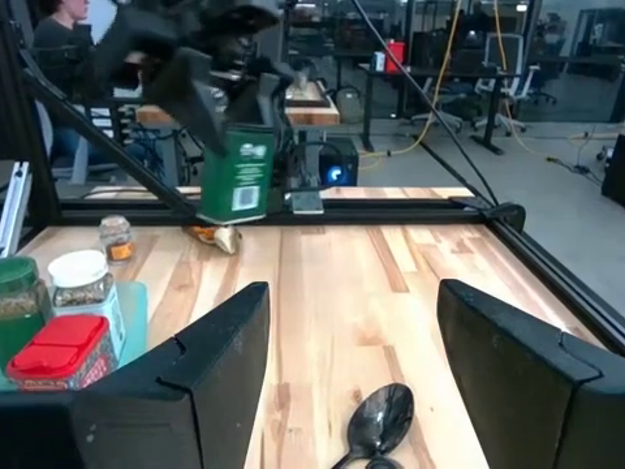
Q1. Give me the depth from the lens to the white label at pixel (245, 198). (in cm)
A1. Roughly 35.5 centimeters.

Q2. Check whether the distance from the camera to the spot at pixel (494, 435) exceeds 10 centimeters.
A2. Nope.

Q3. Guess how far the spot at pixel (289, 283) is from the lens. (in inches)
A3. Roughly 22.1 inches.

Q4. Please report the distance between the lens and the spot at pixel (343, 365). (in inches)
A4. Roughly 16.8 inches.

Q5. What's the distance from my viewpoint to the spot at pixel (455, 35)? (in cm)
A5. Roughly 410.5 centimeters.

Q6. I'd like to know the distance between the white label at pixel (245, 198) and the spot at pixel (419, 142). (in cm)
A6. Roughly 408.4 centimeters.

